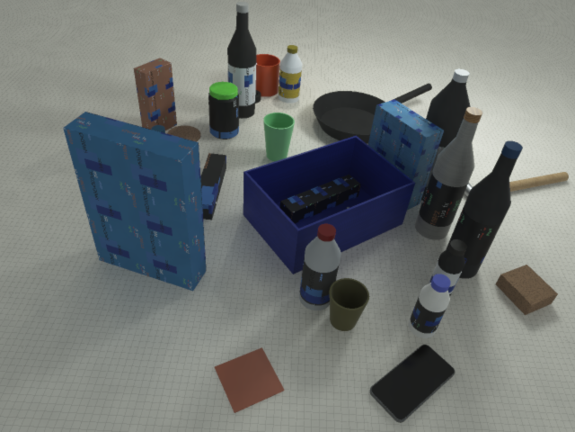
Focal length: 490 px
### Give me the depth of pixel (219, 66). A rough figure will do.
1612mm

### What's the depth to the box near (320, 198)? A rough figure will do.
1081mm

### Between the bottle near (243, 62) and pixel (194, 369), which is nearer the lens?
pixel (194, 369)

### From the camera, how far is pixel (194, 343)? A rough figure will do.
837mm

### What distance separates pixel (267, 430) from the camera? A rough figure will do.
734mm

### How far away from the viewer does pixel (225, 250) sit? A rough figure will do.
1002mm

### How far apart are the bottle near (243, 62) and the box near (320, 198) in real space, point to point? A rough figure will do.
447mm

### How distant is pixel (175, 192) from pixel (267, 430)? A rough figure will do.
387mm

